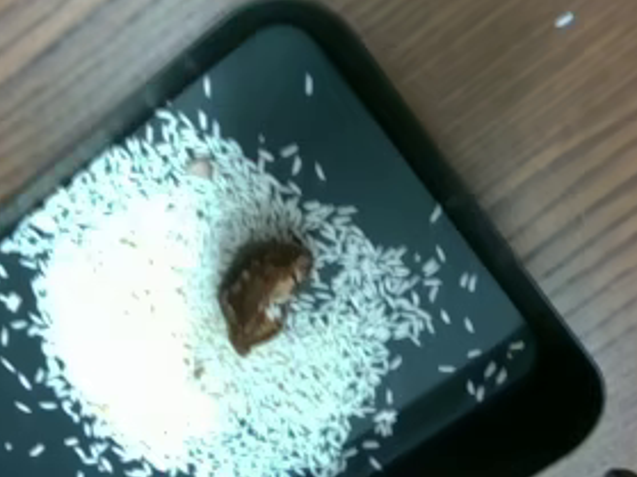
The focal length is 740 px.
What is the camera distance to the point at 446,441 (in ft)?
0.985

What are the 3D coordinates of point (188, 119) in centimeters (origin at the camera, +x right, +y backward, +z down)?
(-4.6, -25.7, -4.1)

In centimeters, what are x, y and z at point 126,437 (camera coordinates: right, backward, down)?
(-7.8, -29.6, 8.0)

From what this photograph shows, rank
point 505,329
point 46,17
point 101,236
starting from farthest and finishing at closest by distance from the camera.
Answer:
point 505,329 → point 101,236 → point 46,17

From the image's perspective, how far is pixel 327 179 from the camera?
0.267 meters

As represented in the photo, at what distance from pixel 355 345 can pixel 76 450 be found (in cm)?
12.2

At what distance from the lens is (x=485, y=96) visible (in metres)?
0.265

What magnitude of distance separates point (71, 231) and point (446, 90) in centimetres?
14.4

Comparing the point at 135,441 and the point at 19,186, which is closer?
the point at 19,186

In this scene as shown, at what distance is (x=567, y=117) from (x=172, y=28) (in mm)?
143

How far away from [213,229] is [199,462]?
10.1cm

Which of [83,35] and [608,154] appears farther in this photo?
[608,154]

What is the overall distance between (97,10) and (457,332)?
177 mm

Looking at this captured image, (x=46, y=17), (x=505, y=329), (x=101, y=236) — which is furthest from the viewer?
(x=505, y=329)

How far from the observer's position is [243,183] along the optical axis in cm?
26.5

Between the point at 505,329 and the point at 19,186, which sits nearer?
the point at 19,186

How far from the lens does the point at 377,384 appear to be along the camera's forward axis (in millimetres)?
295

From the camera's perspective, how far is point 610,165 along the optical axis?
10.83 inches

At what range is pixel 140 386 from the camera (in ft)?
0.946

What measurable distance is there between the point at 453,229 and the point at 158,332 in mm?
117

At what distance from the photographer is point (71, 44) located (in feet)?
0.824

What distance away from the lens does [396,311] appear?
28.5cm

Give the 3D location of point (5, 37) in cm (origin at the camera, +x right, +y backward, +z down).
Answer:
(-10.8, -24.9, -6.9)
